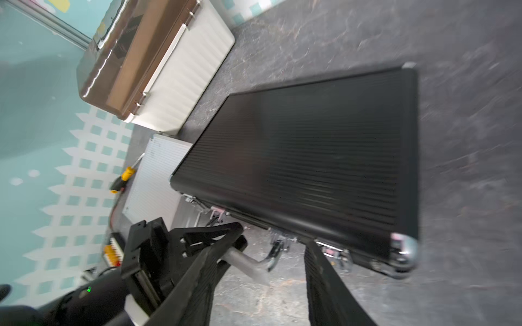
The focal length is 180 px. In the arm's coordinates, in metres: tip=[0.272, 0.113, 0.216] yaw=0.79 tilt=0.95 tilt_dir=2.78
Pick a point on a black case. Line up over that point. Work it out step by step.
Black case: at (304, 158)
Spot straight below the gripper: (329, 245)
Offset right in the picture: about 0.005 m (as if seen from straight overhead; perspective puts the point's pixel left of the landing spot)
Offset up in the picture: about 0.084 m
Picture right, in the arm's axes = (cos(yaw), sin(yaw)) = (cos(0.79), sin(0.79)) = (0.704, 0.710)
Picture up, in the arm's axes = (-sin(yaw), cos(yaw)) = (-0.710, 0.704)
Move = offset right * picture right + offset up * picture up = 0.005 * (0.704, 0.710) + 0.084 * (-0.710, 0.704) = (-0.056, 0.063) m
New position = tip + move = (0.272, 0.113) + (-0.056, 0.063) = (0.216, 0.176) m
Distance to move = sqrt((-0.056)^2 + 0.063^2) = 0.084 m
Lined up before the move (within 0.02 m)? 0.084 >= 0.02, so no
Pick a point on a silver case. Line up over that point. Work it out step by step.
Silver case: at (152, 183)
Spot straight below the gripper: (329, 245)
Offset right in the picture: about -0.368 m
Offset up in the picture: about 0.114 m
Picture right, in the arm's axes = (cos(yaw), sin(yaw)) = (cos(0.79), sin(0.79)) = (0.704, 0.710)
Picture up, in the arm's axes = (-sin(yaw), cos(yaw)) = (-0.710, 0.704)
Move = offset right * picture right + offset up * picture up = -0.368 * (0.704, 0.710) + 0.114 * (-0.710, 0.704) = (-0.340, -0.181) m
New position = tip + move = (0.272, 0.113) + (-0.340, -0.181) = (-0.068, -0.068) m
Distance to move = sqrt((-0.340)^2 + (-0.181)^2) = 0.385 m
Lined up before the move (within 0.02 m)? 0.385 >= 0.02, so no
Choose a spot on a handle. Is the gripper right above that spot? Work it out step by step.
Handle: at (275, 251)
Spot straight below the gripper: (329, 245)
Offset right in the picture: about -0.028 m
Offset up in the picture: about -0.002 m
Picture right, in the arm's axes = (cos(yaw), sin(yaw)) = (cos(0.79), sin(0.79)) = (0.704, 0.710)
Picture up, in the arm's axes = (-sin(yaw), cos(yaw)) = (-0.710, 0.704)
Move = offset right * picture right + offset up * picture up = -0.028 * (0.704, 0.710) + (-0.002) * (-0.710, 0.704) = (-0.018, -0.021) m
New position = tip + move = (0.272, 0.113) + (-0.018, -0.021) = (0.254, 0.092) m
Distance to move = sqrt((-0.018)^2 + (-0.021)^2) = 0.028 m
Lined up (within 0.02 m)? 0.028 >= 0.02, so no
